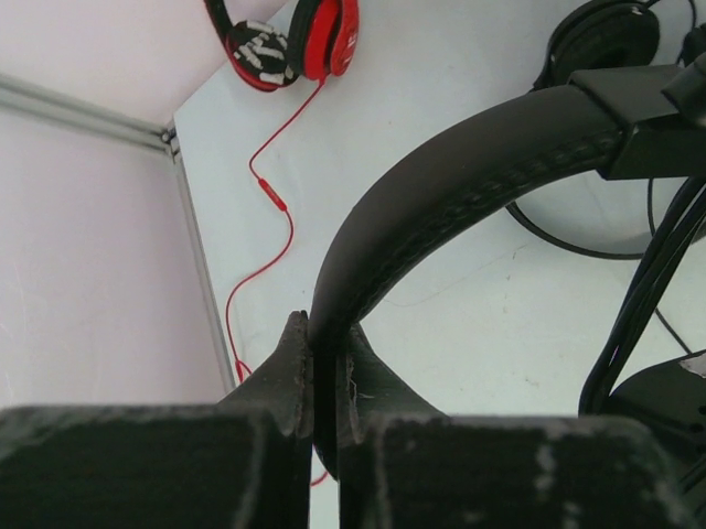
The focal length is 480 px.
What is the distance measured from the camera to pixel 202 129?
0.645m

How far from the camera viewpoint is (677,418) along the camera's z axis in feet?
0.546

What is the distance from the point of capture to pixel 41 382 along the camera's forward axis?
18.76 inches

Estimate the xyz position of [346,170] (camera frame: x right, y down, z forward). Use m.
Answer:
(-0.007, -0.100, 0.504)

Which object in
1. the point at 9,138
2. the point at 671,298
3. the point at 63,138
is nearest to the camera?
the point at 671,298

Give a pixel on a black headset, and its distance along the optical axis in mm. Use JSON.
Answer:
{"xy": [466, 176], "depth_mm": 89}

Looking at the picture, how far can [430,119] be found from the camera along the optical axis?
0.451m

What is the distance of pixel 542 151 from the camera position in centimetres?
8.6

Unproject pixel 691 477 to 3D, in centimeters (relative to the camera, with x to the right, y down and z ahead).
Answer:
(10.5, 6.7, 15.1)

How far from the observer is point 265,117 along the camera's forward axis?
1.894ft

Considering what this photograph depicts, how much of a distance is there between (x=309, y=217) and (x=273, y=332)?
0.140 meters

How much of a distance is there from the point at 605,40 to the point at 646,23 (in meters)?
0.026

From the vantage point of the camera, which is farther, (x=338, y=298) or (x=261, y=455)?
(x=338, y=298)

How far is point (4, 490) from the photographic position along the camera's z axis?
2.9cm

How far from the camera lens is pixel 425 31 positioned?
1.510 ft

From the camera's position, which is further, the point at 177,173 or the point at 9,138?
the point at 177,173

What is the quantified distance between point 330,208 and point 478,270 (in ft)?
0.580

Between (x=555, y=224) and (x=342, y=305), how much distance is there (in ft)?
1.080
